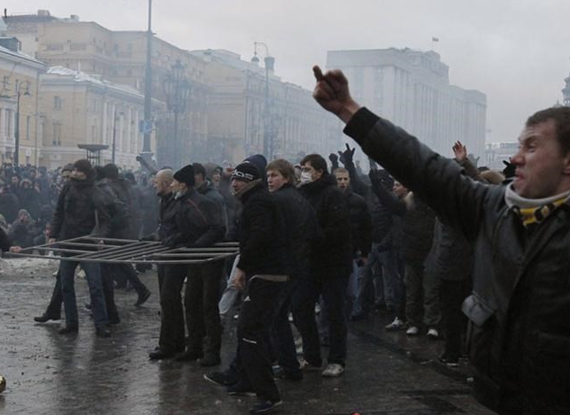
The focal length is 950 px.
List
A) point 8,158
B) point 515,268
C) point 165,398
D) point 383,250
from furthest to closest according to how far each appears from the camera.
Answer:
1. point 8,158
2. point 383,250
3. point 165,398
4. point 515,268

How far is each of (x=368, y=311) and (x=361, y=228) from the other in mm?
2623

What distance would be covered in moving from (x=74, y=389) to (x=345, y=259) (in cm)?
274

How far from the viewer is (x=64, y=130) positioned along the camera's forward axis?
7412cm

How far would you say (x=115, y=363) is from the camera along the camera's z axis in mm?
9092

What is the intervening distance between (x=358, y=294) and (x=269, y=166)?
496cm

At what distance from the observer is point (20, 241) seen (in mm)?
18842

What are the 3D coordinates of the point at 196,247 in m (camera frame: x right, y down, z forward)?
(-0.85, 0.38, 9.13)

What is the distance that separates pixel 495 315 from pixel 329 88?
90cm

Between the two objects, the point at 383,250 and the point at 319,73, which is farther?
the point at 383,250

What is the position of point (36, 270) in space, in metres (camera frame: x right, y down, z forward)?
(-4.52, 1.14, 17.30)

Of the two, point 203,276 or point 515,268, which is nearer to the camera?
point 515,268

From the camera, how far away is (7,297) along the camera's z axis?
13.6 meters

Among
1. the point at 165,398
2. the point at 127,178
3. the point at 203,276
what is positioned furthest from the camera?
the point at 127,178

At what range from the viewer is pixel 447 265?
9229 millimetres

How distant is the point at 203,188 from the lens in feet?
31.6

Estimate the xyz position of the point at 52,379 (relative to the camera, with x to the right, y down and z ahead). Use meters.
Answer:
(-2.02, 1.49, 8.31)

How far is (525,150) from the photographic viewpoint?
2.92 m

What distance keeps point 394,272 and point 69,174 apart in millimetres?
4349

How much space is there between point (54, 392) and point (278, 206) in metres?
2.39

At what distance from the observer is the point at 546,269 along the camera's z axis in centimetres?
275

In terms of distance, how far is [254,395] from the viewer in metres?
7.83
